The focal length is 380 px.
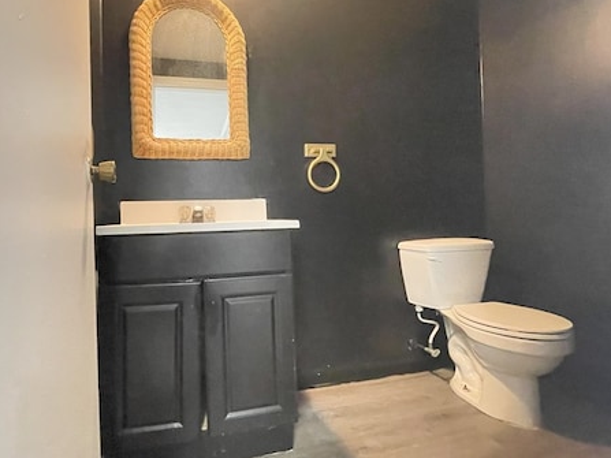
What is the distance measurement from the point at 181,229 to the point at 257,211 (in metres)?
0.58

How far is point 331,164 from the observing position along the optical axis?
1.90 m

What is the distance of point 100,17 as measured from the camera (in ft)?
4.81

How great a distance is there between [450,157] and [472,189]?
22cm

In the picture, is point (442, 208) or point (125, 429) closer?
point (125, 429)

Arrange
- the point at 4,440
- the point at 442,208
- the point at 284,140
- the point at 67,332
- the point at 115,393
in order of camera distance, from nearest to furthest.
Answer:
the point at 4,440, the point at 67,332, the point at 115,393, the point at 284,140, the point at 442,208

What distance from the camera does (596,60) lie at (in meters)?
1.73

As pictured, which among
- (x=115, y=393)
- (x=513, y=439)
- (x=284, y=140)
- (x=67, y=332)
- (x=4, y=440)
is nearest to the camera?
(x=4, y=440)

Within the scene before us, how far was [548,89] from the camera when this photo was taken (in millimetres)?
1918

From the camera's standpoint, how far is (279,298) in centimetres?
130

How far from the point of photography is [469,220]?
2.20 meters

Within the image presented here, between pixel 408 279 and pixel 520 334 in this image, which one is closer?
pixel 520 334

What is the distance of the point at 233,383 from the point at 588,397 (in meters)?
1.58

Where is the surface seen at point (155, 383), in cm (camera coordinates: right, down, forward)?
(-47, 48, 115)

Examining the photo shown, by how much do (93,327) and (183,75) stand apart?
3.98 ft

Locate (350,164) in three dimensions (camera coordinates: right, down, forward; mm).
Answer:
(219, -329, 1942)

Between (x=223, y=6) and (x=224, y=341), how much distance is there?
4.75ft

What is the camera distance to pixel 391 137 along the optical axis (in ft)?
6.65

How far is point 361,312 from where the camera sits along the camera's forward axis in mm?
1965

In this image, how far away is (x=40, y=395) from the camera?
1.54 feet

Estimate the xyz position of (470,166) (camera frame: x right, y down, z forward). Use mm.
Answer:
(913, -357, 2211)

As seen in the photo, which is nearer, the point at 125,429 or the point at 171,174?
the point at 125,429

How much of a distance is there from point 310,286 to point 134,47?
134 centimetres
